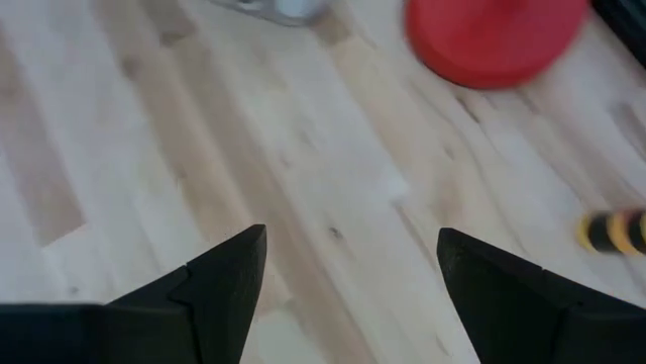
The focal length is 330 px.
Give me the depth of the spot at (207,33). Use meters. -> 0.314 m
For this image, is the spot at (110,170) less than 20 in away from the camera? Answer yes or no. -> Yes
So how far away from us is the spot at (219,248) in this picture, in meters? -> 0.086 m
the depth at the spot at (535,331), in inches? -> 2.5 in
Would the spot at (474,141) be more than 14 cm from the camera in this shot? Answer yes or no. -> Yes
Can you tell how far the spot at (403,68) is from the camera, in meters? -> 0.296 m
